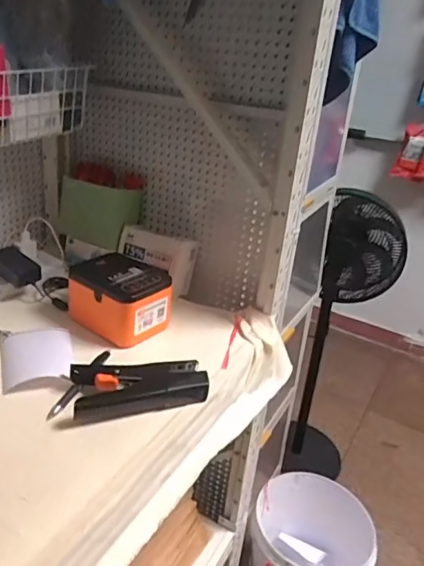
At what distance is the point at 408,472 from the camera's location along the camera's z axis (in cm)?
210.9

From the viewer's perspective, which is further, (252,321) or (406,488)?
(406,488)

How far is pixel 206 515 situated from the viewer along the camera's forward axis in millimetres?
1066

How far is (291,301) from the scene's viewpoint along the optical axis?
5.479ft

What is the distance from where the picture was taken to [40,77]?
28.16 inches

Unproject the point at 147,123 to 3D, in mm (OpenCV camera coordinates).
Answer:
(-118, -290, 887)

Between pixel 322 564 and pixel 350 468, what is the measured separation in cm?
62.9

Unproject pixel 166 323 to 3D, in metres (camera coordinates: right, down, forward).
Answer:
(-0.074, 0.064, 0.792)

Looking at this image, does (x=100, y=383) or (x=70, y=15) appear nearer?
(x=100, y=383)

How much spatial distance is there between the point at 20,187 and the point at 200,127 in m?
0.36

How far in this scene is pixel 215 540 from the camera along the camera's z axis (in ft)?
3.42

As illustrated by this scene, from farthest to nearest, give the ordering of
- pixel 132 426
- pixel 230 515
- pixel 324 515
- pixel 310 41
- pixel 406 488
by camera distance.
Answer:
pixel 406 488 > pixel 324 515 > pixel 230 515 > pixel 310 41 > pixel 132 426

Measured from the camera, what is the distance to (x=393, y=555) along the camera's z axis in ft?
5.79

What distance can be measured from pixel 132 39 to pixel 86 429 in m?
0.65

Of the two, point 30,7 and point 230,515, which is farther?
point 230,515

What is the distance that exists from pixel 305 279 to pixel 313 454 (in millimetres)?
874

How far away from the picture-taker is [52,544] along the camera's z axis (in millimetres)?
442

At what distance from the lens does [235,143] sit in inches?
30.58

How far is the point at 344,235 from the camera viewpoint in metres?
1.53

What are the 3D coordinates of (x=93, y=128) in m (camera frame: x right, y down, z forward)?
(-0.232, -0.302, 0.944)

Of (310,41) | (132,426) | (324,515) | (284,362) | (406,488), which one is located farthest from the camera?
(406,488)

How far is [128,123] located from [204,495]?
0.76 metres

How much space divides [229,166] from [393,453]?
1812 mm
